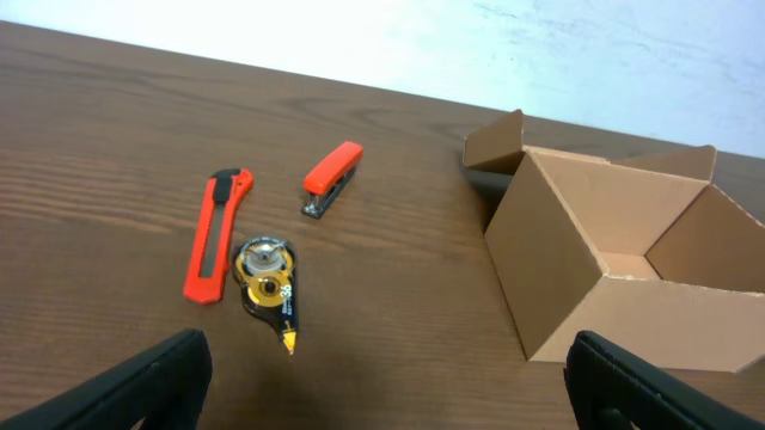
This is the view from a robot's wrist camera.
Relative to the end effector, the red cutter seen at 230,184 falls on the left.
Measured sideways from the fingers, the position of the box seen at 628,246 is twenty-five centimetres to the right.
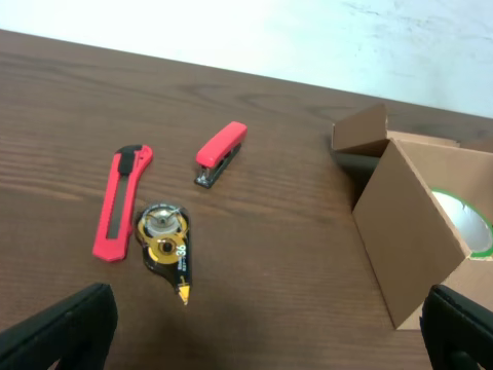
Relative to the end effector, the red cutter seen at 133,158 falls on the left.
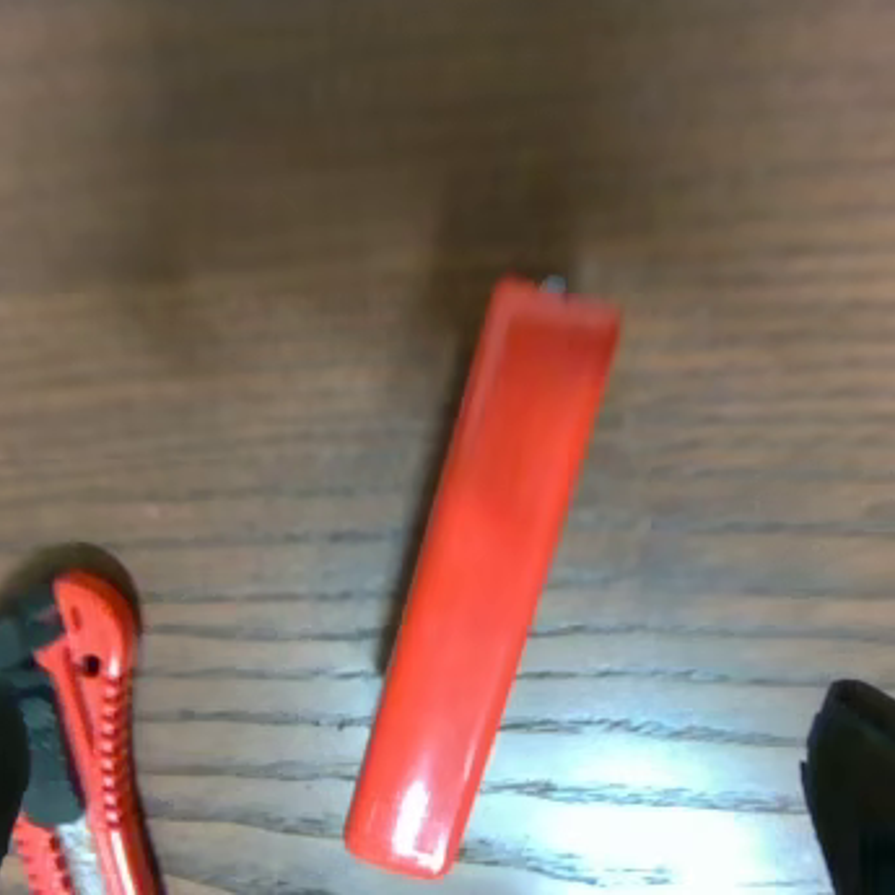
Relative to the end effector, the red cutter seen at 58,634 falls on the left.
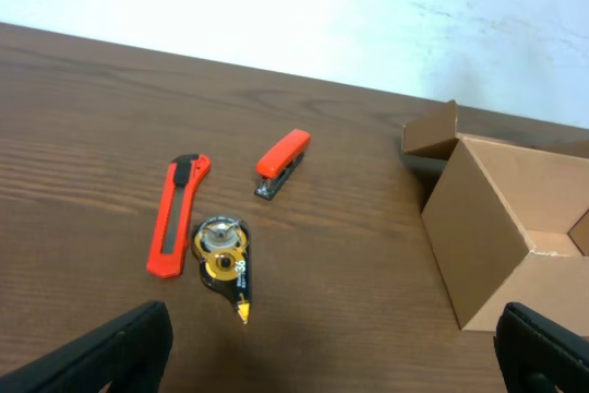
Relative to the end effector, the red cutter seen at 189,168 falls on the left.
